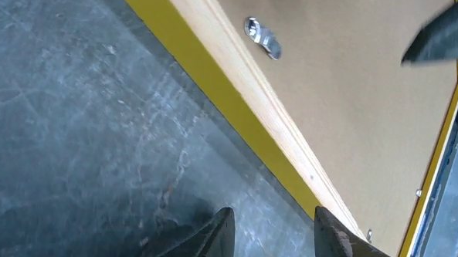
Query: If we only count the gripper's forward direction, how far is the small metal clip located at 256,32 from the fingertips?
Result: Roughly 4.9 cm
Query: left/right distance from the fingertips to the small metal clip located at 256,32
Result: Left: 0.6 cm
